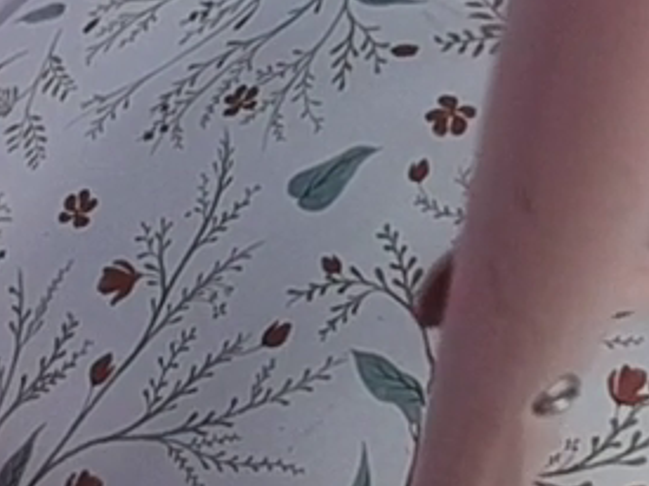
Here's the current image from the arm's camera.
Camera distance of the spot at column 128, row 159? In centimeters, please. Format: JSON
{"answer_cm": 30.2}

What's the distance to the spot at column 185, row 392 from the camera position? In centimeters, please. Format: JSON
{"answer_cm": 24.6}

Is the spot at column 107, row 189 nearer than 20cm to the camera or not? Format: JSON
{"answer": false}

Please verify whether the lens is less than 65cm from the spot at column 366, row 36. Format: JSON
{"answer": true}

